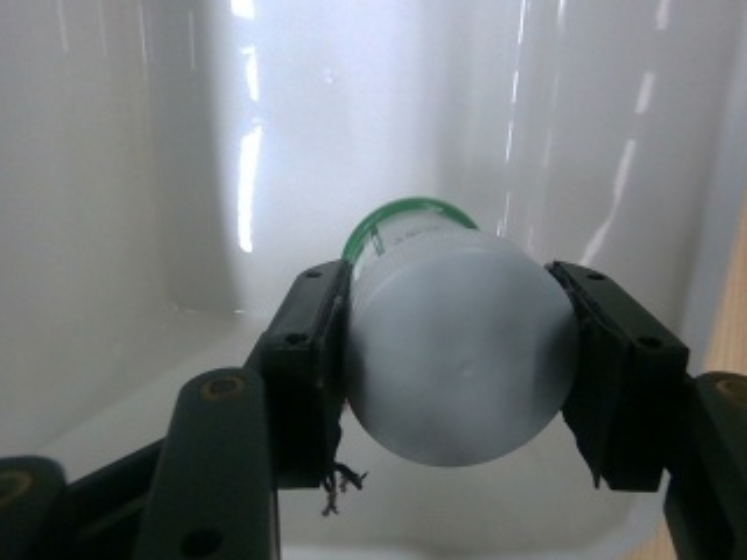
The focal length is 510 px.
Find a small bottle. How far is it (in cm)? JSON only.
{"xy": [463, 320], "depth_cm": 8.2}
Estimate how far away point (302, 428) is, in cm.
7.6
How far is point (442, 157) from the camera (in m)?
0.22
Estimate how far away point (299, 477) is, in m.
0.08
